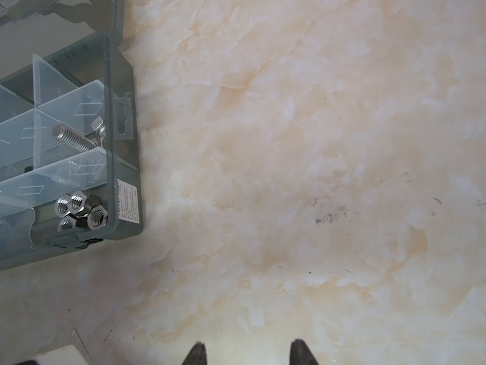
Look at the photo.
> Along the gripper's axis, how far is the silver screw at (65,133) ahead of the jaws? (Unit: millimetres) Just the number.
184
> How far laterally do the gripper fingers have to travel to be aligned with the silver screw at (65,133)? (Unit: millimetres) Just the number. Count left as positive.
171
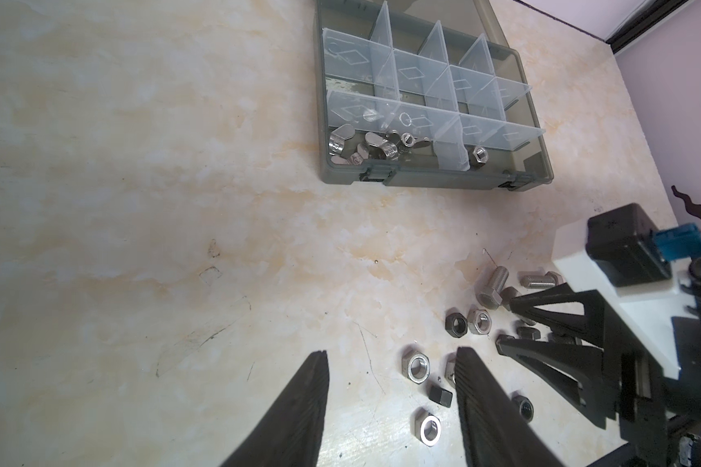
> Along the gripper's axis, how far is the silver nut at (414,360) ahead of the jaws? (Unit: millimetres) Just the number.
112
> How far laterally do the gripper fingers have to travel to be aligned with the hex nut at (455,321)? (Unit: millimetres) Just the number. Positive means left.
-75
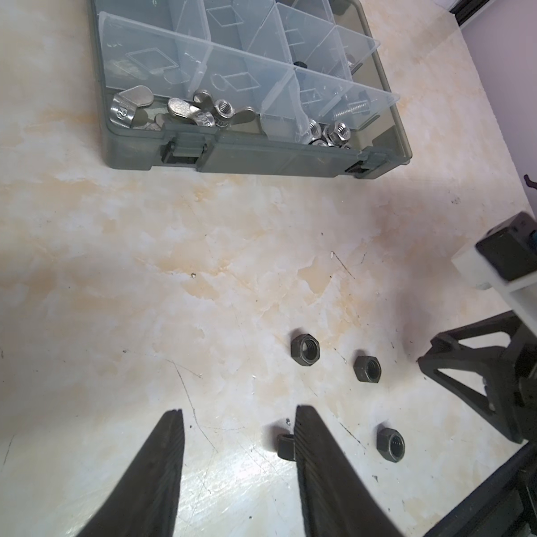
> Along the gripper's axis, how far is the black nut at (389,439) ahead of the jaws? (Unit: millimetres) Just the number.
97
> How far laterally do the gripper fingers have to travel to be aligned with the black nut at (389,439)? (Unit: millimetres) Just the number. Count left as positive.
-130
